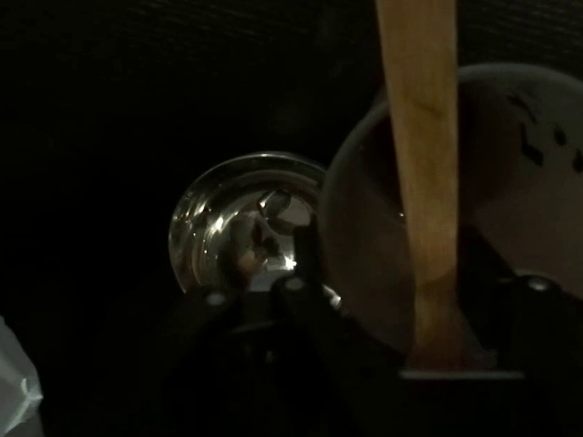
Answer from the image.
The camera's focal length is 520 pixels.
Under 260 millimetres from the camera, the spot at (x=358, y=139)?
yes

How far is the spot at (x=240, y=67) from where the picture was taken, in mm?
about 317 millimetres

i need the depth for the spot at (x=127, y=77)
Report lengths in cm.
about 32.9 centimetres

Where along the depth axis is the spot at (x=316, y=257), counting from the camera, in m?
about 0.145 metres

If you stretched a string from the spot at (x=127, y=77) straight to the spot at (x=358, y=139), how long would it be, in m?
about 0.226 metres

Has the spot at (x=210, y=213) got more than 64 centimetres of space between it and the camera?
no

